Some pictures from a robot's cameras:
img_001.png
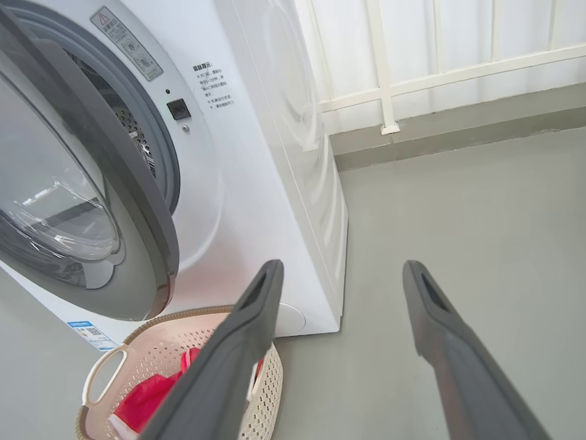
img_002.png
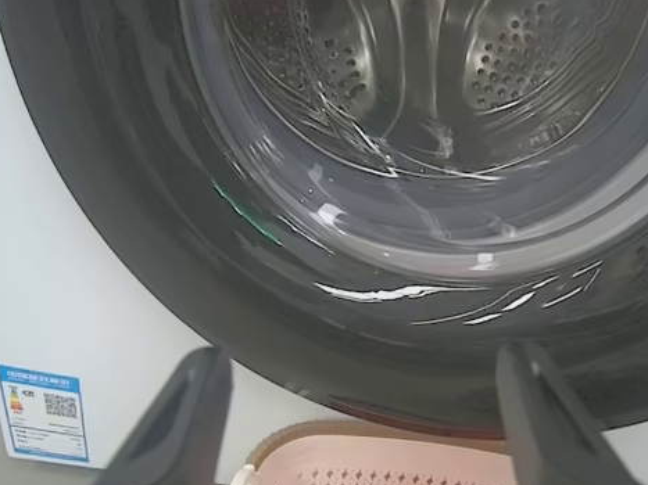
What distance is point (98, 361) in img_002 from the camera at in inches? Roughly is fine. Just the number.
22
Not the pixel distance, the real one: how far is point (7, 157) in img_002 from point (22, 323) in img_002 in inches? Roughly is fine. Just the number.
6
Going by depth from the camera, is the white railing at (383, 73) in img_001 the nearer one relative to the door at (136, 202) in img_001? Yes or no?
no
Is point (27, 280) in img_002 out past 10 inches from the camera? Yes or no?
yes
